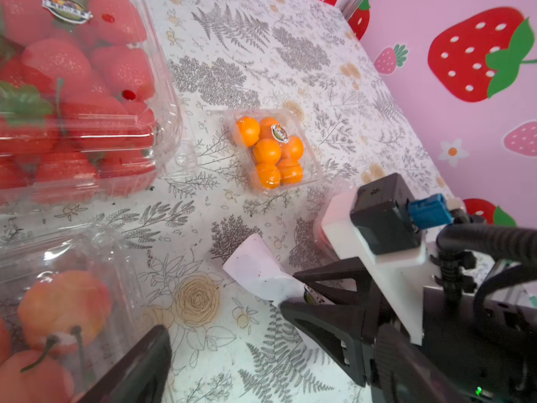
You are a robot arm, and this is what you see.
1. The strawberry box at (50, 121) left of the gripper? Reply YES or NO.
YES
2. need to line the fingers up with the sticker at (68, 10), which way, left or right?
Left
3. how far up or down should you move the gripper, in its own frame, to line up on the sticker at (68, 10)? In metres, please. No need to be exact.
Up 0.11 metres
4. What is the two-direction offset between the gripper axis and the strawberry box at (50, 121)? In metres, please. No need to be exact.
Left 0.14 metres, then up 0.05 metres
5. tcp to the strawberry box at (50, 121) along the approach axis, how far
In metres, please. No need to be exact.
Approx. 0.09 metres
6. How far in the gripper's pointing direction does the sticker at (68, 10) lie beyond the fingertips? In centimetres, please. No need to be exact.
Approx. 16 centimetres
